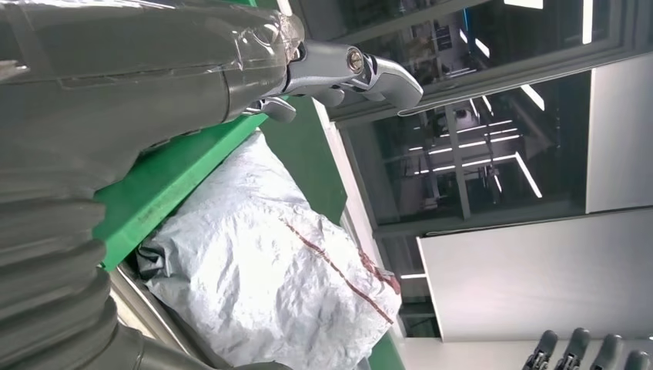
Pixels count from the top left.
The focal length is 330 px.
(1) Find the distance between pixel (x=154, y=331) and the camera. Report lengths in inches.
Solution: roughly 9.4 inches
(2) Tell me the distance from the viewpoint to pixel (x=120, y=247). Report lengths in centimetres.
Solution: roughly 19.3 centimetres
